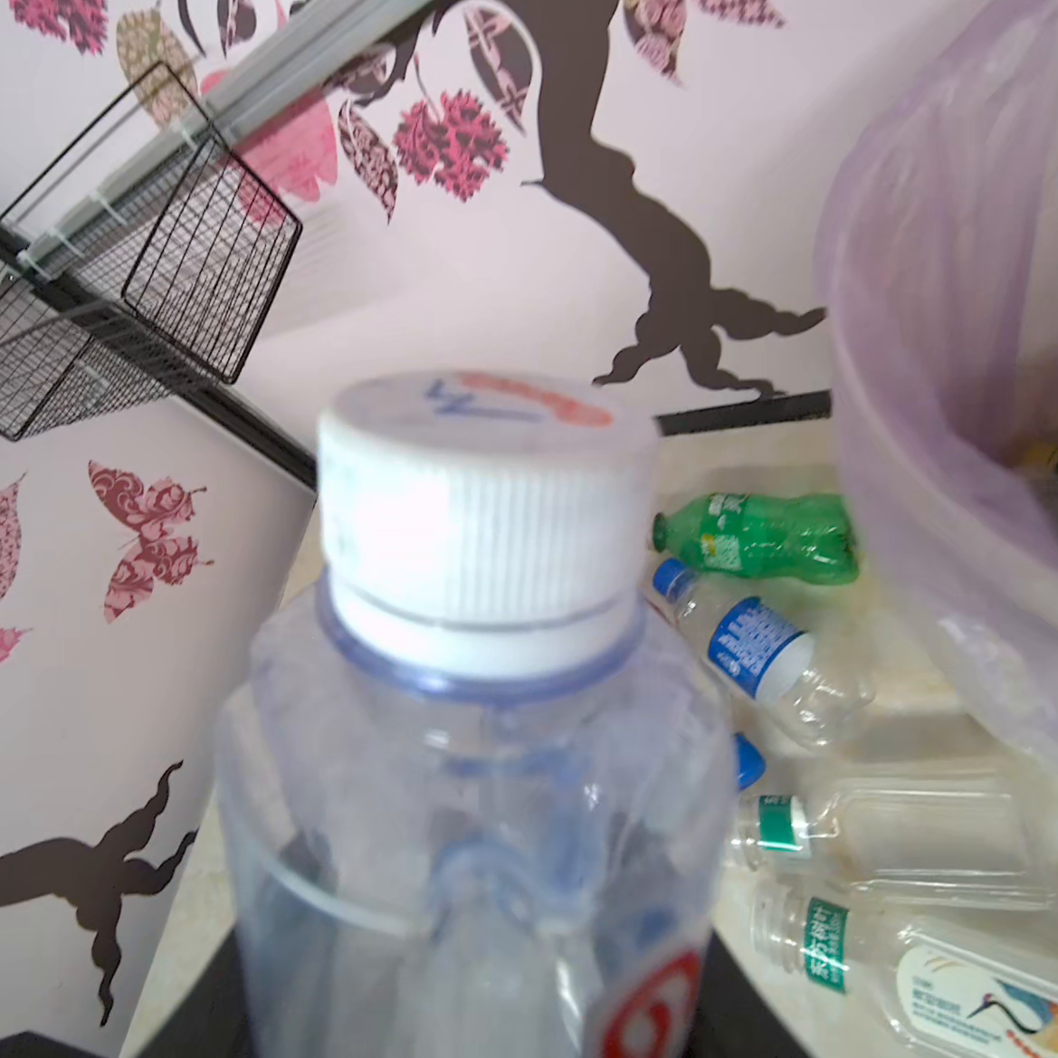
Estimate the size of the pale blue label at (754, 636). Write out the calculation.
True span ≈ 5.1 cm
Endpoints: (726, 674), (774, 611)
Span in pixels = √((774 - 726)² + (674 - 611)²) = 79 px
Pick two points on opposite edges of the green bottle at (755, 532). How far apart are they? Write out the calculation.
True span ≈ 5.7 cm
Endpoints: (755, 495), (755, 577)
Span in pixels = 577 - 495 = 82 px
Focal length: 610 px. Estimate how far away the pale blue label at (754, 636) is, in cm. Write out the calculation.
Distance = focal length · true span / span in pixels = 610 · 5.1 / 79 = 39.4 cm
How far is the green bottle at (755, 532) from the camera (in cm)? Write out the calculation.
Distance = focal length · true span / span in pixels = 610 · 5.7 / 82 = 42.4 cm
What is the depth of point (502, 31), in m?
0.376
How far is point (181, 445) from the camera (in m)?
0.791
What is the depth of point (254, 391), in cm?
80.5
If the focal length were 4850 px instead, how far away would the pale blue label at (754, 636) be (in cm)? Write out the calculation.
Distance = focal length · true span / span in pixels = 4850 · 5.1 / 79 = 313.1 cm
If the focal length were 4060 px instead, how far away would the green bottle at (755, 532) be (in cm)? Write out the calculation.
Distance = focal length · true span / span in pixels = 4060 · 5.7 / 82 = 282.2 cm
